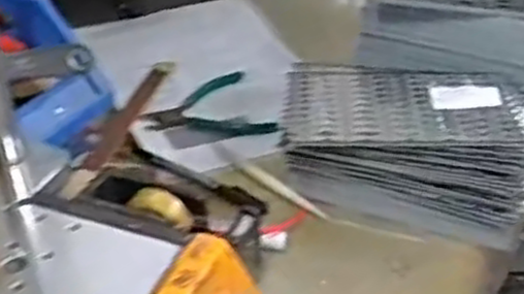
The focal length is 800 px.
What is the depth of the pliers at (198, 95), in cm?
77.0
